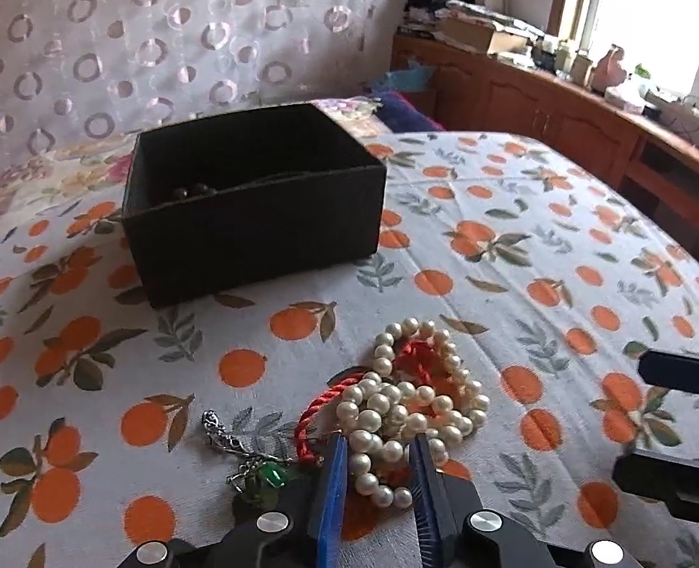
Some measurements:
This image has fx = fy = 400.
Between the point at [400, 116] and the point at [691, 346], the one that lies farther from the camera is the point at [400, 116].
Taking depth into account, the point at [355, 54] and the point at [400, 116] are 99 centimetres apart.
In camera coordinates, the point at [693, 338] has a depth of 19 centimetres.
The distance between the lens and the point at [171, 320] is 18 centimetres.
The point at [355, 54] is more remote from the camera than the point at [234, 414] by 179 centimetres.
The depth at the point at [519, 68] is 133 centimetres.
The estimated distance from the point at [691, 346] to the point at [519, 68] is 153 centimetres.
